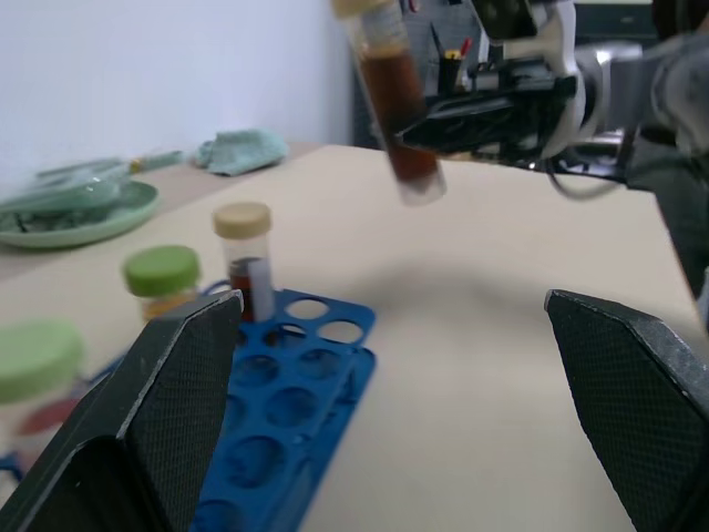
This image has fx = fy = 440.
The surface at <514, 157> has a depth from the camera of twenty-nine centimetres.
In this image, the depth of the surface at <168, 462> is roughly six centimetres.
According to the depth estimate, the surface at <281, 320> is twenty-nine centimetres from the camera.
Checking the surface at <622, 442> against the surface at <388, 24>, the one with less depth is the surface at <622, 442>.
